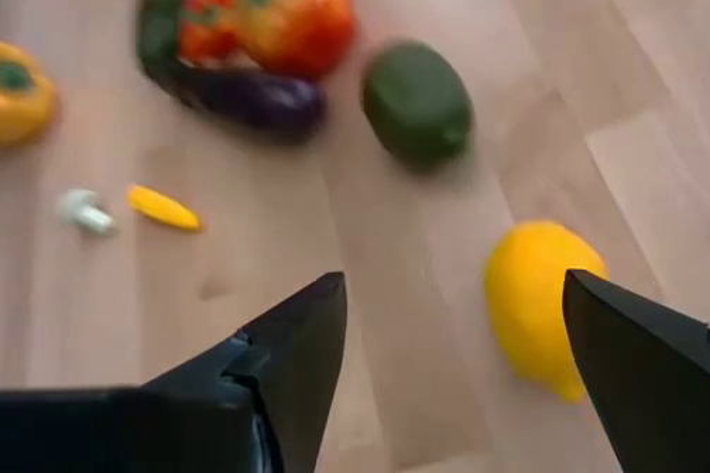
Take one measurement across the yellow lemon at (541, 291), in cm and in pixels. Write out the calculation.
True size ≈ 6.2 cm
Edge pixels: (526, 376), (555, 223)
Size in pixels = √((555 - 526)² + (376 - 223)²) = 156 px
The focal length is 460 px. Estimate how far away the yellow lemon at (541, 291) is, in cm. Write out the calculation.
Depth = focal length × true size / size in pixels = 460 × 6.2 / 156 = 18.3 cm
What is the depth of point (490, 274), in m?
0.189
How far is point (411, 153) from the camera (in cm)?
22.9
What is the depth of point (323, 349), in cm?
8.7
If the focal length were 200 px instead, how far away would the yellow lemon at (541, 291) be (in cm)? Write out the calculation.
Depth = focal length × true size / size in pixels = 200 × 6.2 / 156 = 7.9 cm
